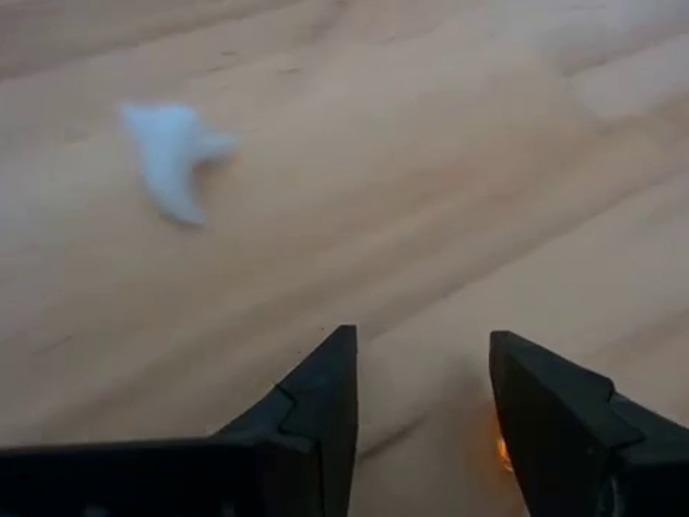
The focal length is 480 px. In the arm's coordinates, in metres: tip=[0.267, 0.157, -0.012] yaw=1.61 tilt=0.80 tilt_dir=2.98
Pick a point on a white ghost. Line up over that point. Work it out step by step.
White ghost: pixel (174, 137)
Spot straight below the gripper: (442, 352)
Error right in the image ≈ -0.066 m
Error up in the image ≈ 0.048 m
Image right, in the arm's axes = (cos(yaw), sin(yaw)) = (cos(1.61), sin(1.61)) = (-0.039, 0.999)
Image up, in the arm's axes = (-sin(yaw), cos(yaw)) = (-0.999, -0.039)
Move = error right × image right + error up × image up = -0.066 × (-0.039, 0.999) + 0.048 × (-0.999, -0.039) = (-0.045, -0.068) m
New position = tip + move = (0.267, 0.157) + (-0.045, -0.068) = (0.222, 0.089) m
Length of the move = √((-0.045)² + (-0.068)²) = 0.082 m
Lined up before moving (within 0.02 m)? 0.082 ≥ 0.02, so no
